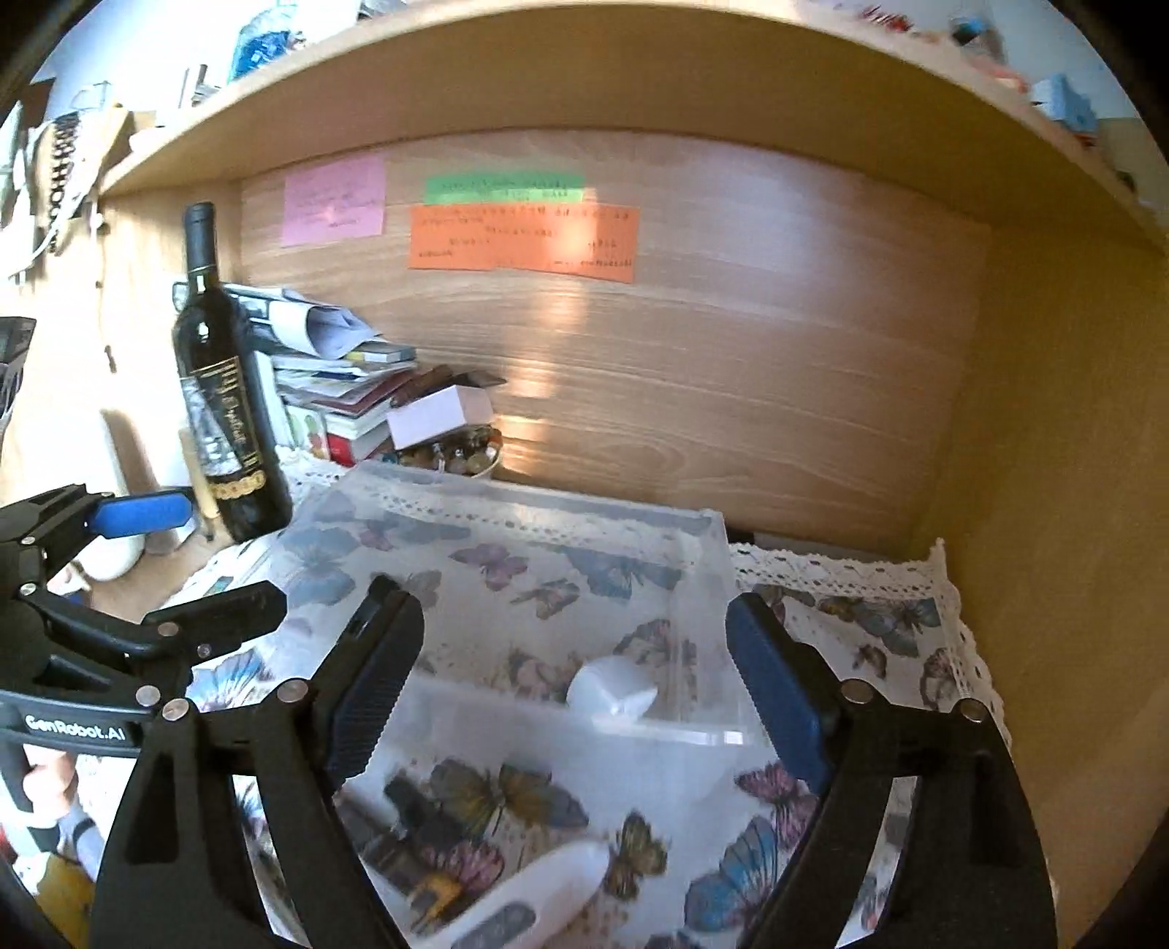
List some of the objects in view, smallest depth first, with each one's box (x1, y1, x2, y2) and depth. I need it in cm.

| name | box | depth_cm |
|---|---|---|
| white plastic cap | [566, 655, 658, 719] | 20.3 |
| black wine bottle | [172, 202, 292, 542] | 25.7 |
| green sticky note | [424, 171, 584, 204] | 31.5 |
| book stack | [267, 339, 418, 466] | 32.0 |
| orange sticky note | [410, 202, 639, 283] | 32.2 |
| pink sticky note | [281, 155, 386, 247] | 33.5 |
| white small box | [387, 385, 493, 450] | 35.0 |

